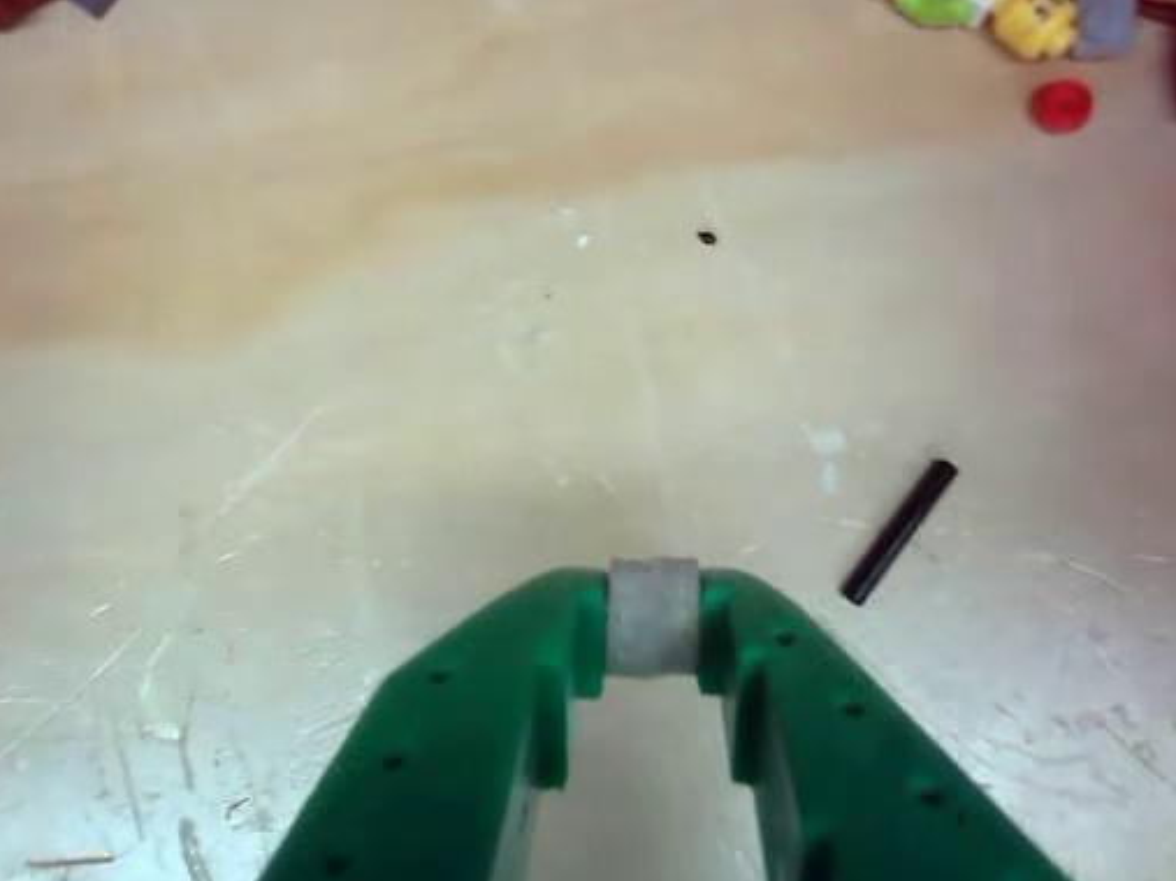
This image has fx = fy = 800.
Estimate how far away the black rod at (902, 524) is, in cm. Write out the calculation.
Real size ≈ 3.7 cm
Opposite edges: (849, 598), (948, 461)
Size in pixels = √((948 − 849)² + (598 − 461)²) = 169 px
Distance from the camera = focal length × real size / size in pixels = 800 × 3.7 / 169 = 17.5 cm
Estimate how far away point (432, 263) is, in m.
0.188
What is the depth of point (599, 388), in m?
0.182
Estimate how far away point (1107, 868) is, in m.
0.165
